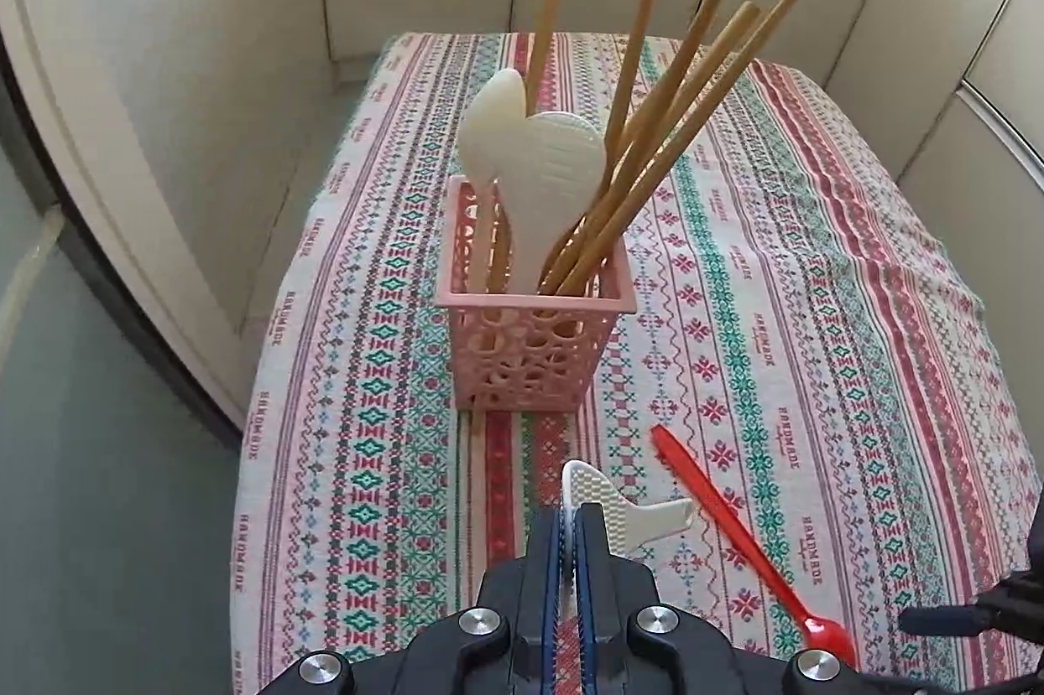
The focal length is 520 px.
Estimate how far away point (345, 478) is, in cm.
24.8
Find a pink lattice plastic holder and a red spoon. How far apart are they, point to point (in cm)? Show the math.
Pink lattice plastic holder: pixel (522, 352), depth ≈ 22.7 cm
Red spoon: pixel (829, 635), depth ≈ 24.2 cm
Gap in the image plane ≈ 23.0 cm
Depth gap = 24.2 - 22.7 = 1.5 cm
Straight-line distance = √(gap in the image plane² + depth gap²) = √(23.0² + 1.5²) = 23.0 cm
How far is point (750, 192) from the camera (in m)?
0.43
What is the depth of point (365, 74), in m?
0.96
